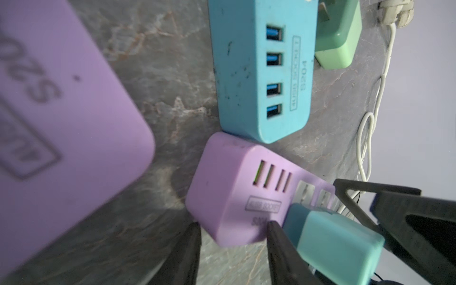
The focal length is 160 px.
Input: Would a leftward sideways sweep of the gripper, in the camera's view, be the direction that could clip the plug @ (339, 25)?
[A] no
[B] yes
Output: [A]
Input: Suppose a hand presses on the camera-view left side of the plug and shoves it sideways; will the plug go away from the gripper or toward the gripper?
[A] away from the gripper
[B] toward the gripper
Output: [A]
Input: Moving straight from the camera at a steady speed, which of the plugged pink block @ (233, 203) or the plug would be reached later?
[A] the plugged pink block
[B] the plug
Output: [B]
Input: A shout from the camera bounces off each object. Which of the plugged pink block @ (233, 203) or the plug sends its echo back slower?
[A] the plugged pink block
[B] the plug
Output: [B]
